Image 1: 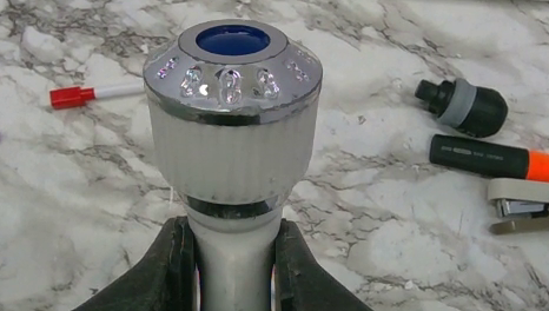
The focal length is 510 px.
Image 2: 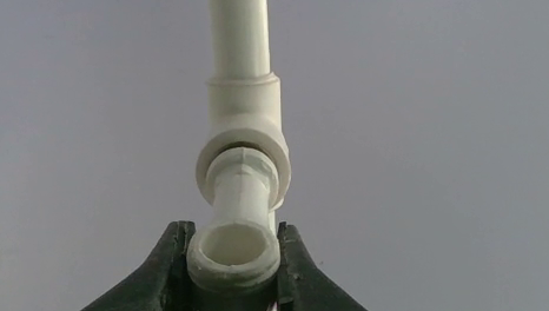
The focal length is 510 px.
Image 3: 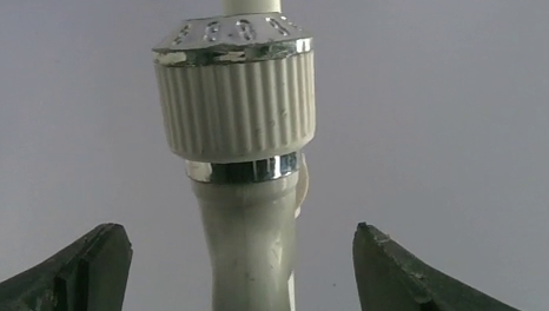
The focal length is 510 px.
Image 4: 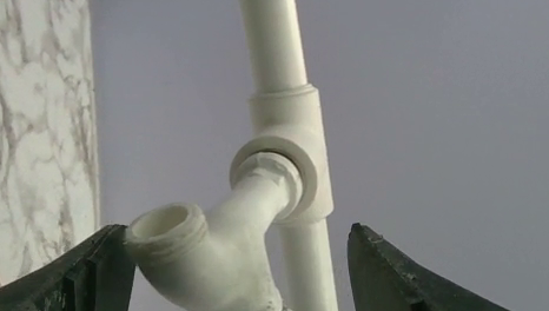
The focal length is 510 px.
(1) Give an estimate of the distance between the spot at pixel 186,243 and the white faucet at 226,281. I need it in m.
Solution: 0.022
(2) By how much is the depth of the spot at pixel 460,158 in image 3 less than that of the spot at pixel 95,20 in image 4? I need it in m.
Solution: 0.134
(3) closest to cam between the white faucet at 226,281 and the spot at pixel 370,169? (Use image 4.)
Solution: white faucet at 226,281
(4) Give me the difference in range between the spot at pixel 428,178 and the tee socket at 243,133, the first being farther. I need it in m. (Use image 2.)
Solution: 0.531
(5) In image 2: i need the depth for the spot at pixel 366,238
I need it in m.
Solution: 0.719
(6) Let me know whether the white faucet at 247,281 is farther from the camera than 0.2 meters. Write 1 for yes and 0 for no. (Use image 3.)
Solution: 0
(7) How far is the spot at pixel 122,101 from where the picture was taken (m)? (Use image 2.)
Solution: 0.722
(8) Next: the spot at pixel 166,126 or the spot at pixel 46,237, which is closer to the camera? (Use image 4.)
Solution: spot at pixel 46,237
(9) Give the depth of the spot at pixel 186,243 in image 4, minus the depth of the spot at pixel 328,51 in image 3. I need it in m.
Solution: -0.616
